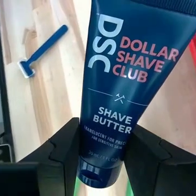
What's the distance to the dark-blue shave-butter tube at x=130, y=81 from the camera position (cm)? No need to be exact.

7 cm

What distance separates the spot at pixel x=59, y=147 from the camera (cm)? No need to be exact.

7 cm

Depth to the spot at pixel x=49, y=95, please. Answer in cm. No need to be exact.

31 cm

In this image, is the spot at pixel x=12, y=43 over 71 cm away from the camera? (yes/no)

no

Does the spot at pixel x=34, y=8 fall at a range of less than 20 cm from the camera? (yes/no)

no

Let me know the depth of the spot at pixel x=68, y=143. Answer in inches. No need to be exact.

3 in

